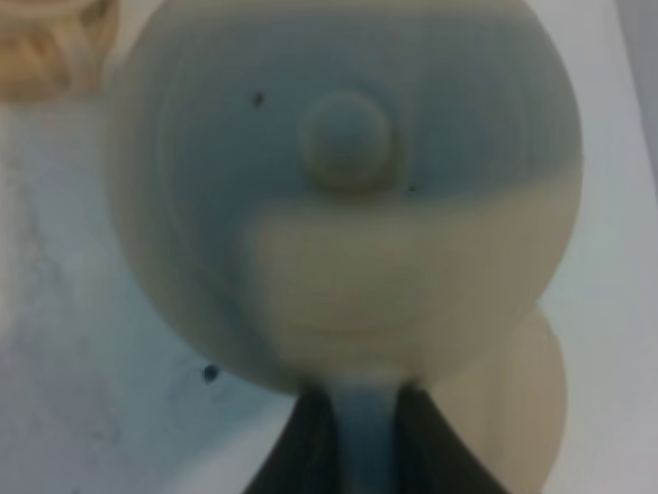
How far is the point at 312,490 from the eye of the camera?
0.086m

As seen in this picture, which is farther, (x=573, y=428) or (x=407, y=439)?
(x=573, y=428)

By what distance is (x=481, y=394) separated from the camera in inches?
13.04

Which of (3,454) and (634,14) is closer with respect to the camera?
(3,454)

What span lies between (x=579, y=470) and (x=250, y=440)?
0.244m

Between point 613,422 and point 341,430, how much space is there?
38.5 centimetres

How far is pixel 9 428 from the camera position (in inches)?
8.03

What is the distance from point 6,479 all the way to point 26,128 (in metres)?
0.104

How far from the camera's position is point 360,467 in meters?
0.106

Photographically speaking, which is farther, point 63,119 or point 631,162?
point 631,162

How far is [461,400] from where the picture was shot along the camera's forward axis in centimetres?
32.2

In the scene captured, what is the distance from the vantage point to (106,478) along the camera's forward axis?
22.2 centimetres

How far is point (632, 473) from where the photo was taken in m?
0.453

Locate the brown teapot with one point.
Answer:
[348,190]

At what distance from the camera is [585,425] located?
16.45 inches

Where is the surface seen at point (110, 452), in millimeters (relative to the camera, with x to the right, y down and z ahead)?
(-70, 66, 223)

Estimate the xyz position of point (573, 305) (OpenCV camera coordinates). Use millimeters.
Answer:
(146, 35, 411)

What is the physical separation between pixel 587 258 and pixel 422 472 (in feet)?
1.200
